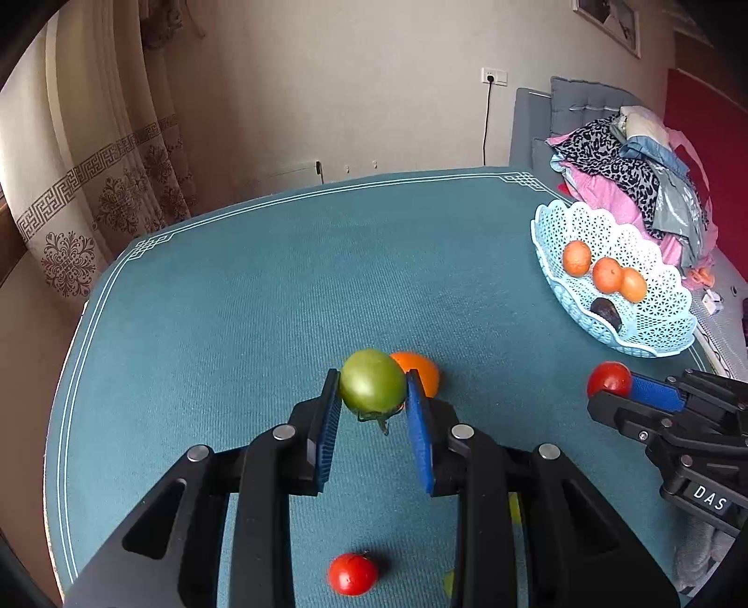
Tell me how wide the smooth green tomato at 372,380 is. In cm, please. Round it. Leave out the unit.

3

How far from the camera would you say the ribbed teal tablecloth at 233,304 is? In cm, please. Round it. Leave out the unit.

25

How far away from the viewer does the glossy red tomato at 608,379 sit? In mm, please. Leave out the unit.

110

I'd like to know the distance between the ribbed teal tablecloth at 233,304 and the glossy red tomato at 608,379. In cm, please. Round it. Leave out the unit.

30

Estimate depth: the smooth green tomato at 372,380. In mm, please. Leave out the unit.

107

